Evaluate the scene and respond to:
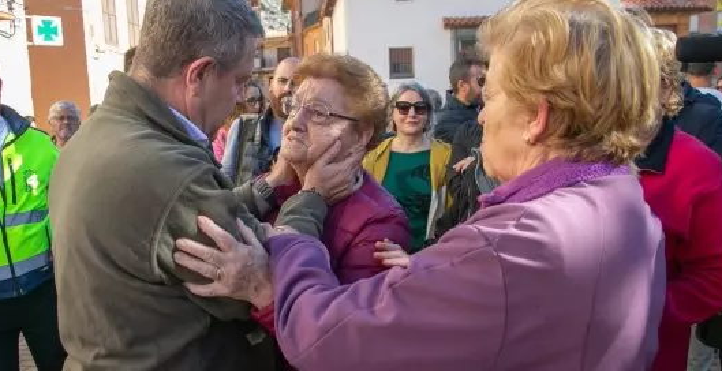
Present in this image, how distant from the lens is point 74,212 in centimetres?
143

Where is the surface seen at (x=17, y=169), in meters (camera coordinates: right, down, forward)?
(-1.72, -0.08, 3.20)

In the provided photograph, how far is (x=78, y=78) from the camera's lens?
1877cm

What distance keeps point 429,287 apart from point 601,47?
0.56m

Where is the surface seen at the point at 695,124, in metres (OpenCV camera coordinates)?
(1.95, -0.35, 3.94)

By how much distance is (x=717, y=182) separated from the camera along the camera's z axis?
88.7 inches

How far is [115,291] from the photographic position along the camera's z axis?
4.63 feet

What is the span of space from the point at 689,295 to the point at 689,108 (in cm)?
210

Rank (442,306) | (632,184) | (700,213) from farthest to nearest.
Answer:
(700,213) > (632,184) > (442,306)

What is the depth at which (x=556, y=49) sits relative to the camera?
1243mm

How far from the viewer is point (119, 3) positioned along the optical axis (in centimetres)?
2198

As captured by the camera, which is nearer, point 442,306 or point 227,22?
point 442,306

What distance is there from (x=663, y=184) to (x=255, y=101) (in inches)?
162

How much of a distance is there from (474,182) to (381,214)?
1.33 m

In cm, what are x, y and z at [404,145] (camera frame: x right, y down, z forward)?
(27, -25, 406)

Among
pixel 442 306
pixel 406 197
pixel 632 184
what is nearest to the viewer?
pixel 442 306

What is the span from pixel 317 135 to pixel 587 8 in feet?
3.07

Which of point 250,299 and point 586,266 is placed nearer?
point 586,266

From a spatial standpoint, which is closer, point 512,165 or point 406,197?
point 512,165

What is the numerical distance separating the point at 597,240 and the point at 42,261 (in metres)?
2.86

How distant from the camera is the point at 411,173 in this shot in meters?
3.92

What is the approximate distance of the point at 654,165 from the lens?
228 centimetres

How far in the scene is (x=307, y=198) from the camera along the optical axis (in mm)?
1740
